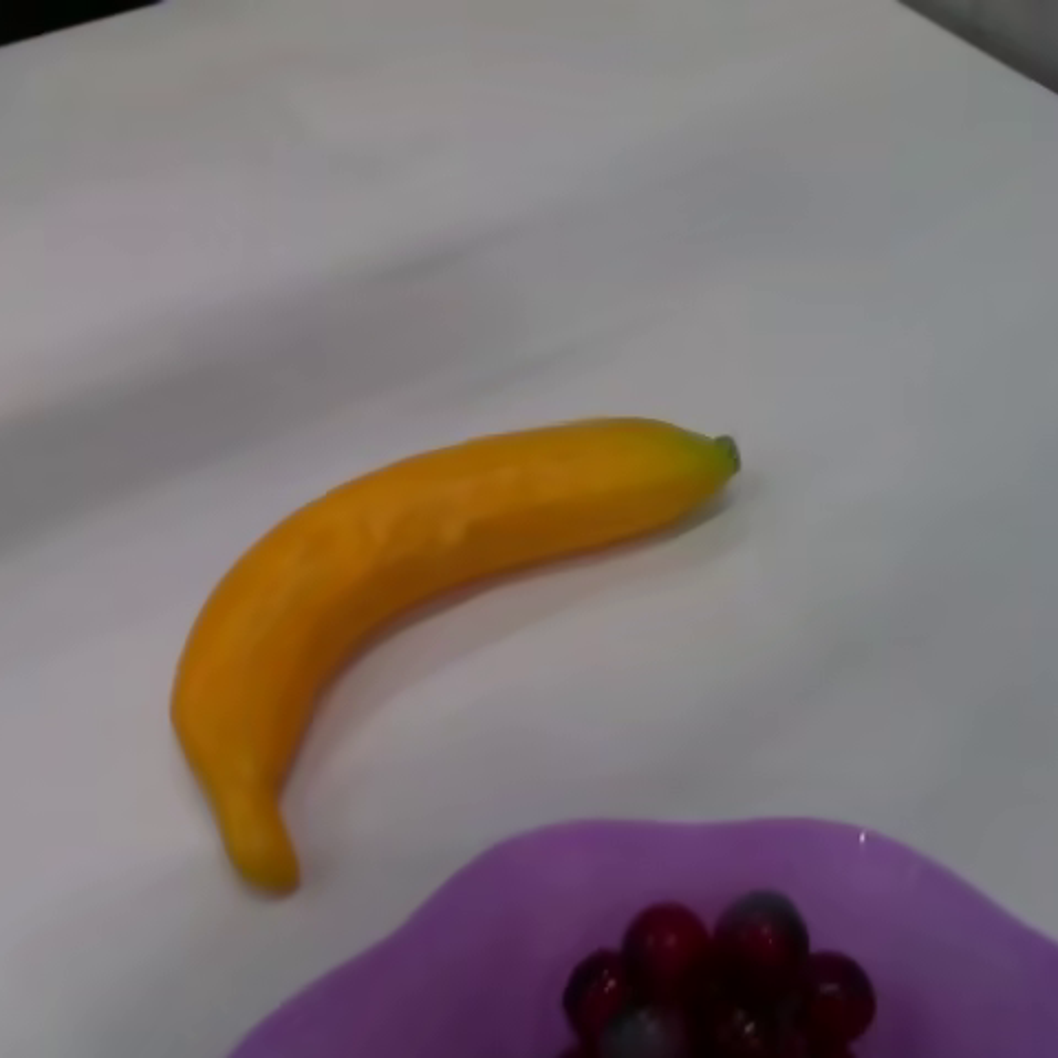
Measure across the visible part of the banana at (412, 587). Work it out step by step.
True span ≈ 15.7 cm
Endpoints: (198, 784), (597, 419)
Span in pixels = √((597 − 198)² + (784 − 419)²) = 541 px
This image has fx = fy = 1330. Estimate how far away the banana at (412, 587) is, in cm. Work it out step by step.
Distance from the camera = focal length × true span / span in pixels = 1330 × 15.7 / 541 = 38.6 cm
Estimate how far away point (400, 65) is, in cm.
61.2
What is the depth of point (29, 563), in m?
0.405
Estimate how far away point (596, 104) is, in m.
0.594
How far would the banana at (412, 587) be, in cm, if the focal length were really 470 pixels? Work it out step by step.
Distance from the camera = focal length × true span / span in pixels = 470 × 15.7 / 541 = 13.6 cm
